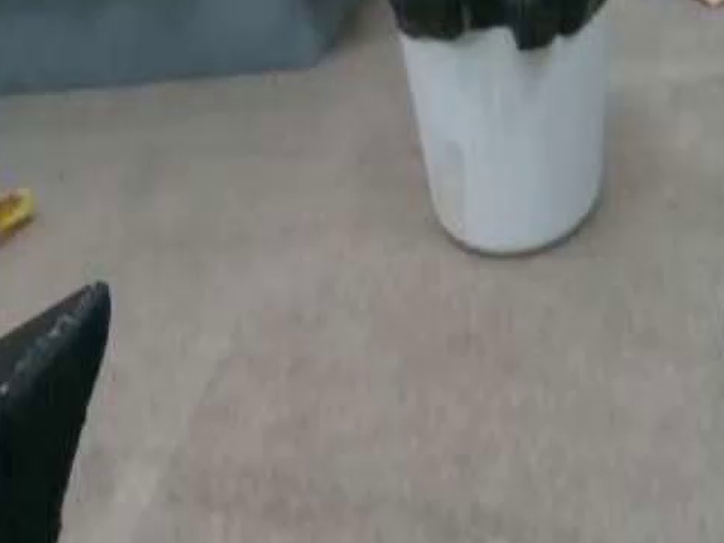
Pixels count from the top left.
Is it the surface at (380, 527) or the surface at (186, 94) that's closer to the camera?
the surface at (380, 527)
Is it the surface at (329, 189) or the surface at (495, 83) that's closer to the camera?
the surface at (495, 83)
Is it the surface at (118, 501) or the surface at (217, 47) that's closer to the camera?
the surface at (118, 501)
